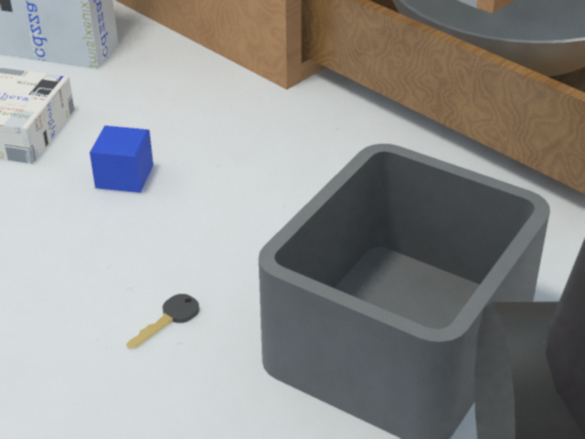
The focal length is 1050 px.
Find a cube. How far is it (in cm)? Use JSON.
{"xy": [122, 158], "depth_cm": 65.4}
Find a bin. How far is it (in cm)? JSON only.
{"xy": [406, 266], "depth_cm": 60.9}
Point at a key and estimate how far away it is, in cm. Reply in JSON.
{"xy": [172, 312], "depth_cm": 58.0}
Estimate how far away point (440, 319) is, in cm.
57.5
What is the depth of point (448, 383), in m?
0.48
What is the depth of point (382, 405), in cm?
50.8
